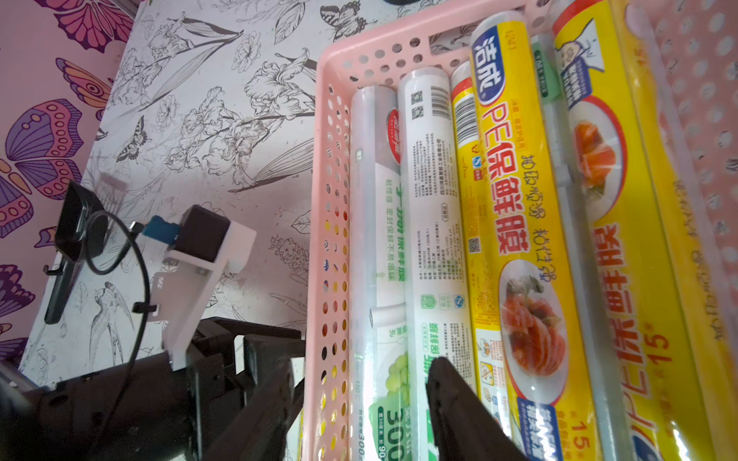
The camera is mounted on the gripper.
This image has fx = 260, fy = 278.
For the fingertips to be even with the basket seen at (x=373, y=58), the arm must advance 0.199 meters.
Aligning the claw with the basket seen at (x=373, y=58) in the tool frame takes 0.007 meters to the right and 0.109 meters up.
